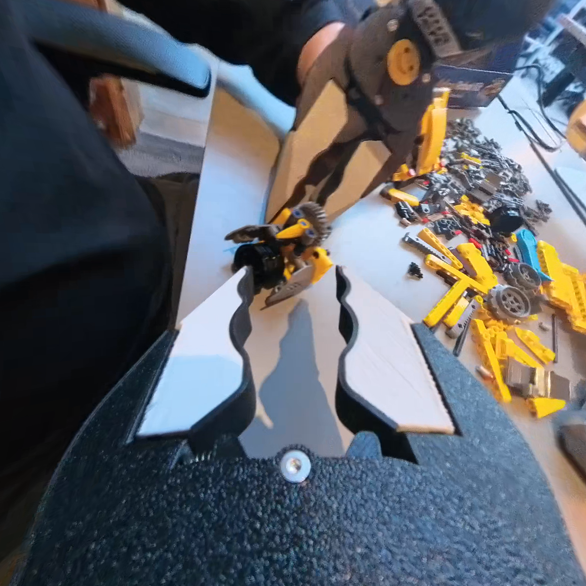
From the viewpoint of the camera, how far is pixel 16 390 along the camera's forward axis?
140 millimetres

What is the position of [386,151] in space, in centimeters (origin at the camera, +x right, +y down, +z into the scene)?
(7.1, -10.7, 20.2)

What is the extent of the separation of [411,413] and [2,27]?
252 millimetres

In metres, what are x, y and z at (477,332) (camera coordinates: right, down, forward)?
(0.165, 0.035, 0.234)

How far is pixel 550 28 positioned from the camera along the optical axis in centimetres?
263.2

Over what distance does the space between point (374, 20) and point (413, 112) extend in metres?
0.060

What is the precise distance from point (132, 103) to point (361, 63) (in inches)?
49.61

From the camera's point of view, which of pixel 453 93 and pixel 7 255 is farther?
pixel 453 93

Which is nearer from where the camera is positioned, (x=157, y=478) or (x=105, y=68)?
(x=157, y=478)

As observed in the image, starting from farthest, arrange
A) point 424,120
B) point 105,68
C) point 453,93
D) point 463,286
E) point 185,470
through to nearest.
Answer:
point 453,93
point 105,68
point 424,120
point 463,286
point 185,470

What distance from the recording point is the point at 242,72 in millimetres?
326

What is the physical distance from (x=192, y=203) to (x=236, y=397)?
0.327 metres

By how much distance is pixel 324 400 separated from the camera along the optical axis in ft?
0.568

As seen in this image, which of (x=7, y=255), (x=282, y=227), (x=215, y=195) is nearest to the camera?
(x=7, y=255)

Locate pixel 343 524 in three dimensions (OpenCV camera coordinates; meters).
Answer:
(0.008, 0.038, 0.044)

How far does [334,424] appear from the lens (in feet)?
0.551

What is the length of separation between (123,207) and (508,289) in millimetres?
336

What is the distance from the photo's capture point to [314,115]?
18.0cm

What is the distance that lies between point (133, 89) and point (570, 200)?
4.649 feet

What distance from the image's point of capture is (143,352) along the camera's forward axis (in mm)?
222

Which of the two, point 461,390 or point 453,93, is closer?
point 461,390

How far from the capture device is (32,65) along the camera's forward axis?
155mm

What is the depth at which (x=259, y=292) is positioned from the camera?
0.191 m
